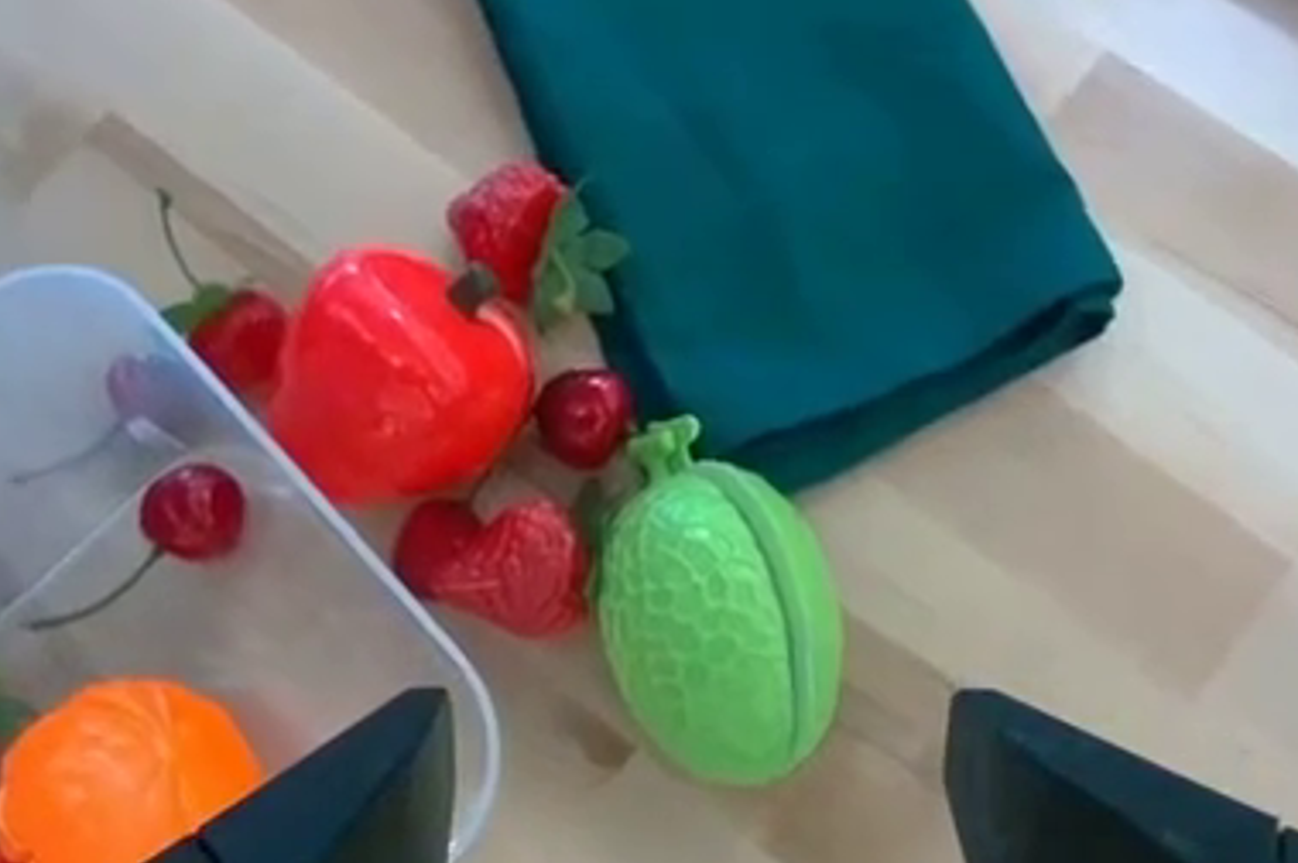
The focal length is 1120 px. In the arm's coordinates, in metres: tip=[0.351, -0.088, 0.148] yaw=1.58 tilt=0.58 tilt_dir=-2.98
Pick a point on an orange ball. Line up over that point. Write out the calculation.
Orange ball: at (121, 785)
Going straight down, the gripper lands at: (739, 765)
Error right in the picture ≈ -0.122 m
Error up in the picture ≈ -0.005 m
Picture right, in the arm's axes = (cos(yaw), sin(yaw)) = (cos(1.58), sin(1.58)) = (-0.009, 1.000)
Picture up, in the arm's axes = (-sin(yaw), cos(yaw)) = (-1.000, -0.009)
Move = error right * picture right + error up * picture up = -0.122 * (-0.009, 1.000) + (-0.005) * (-1.000, -0.009) = (0.006, -0.122) m
New position = tip + move = (0.351, -0.088) + (0.006, -0.122) = (0.357, -0.210) m
Distance to move = sqrt(0.006^2 + (-0.122)^2) = 0.122 m
Already lined up (within 0.02 m)? 0.122 >= 0.02, so no
